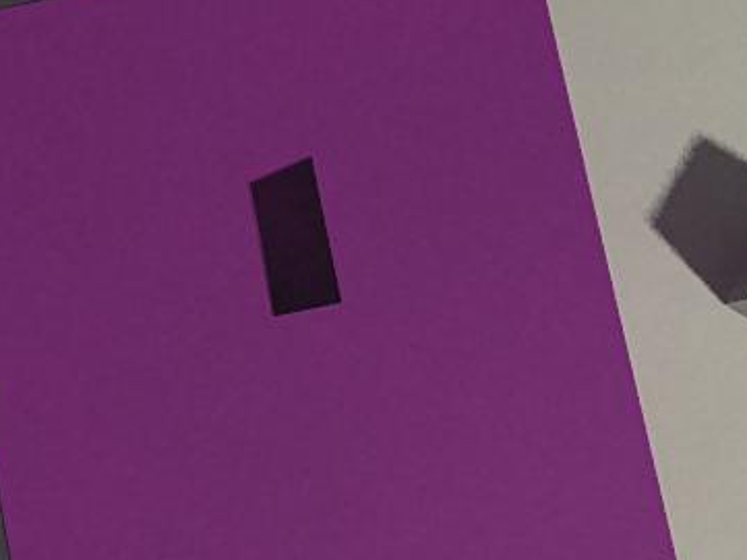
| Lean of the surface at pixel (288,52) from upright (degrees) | 90 |
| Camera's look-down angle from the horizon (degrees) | 85 |
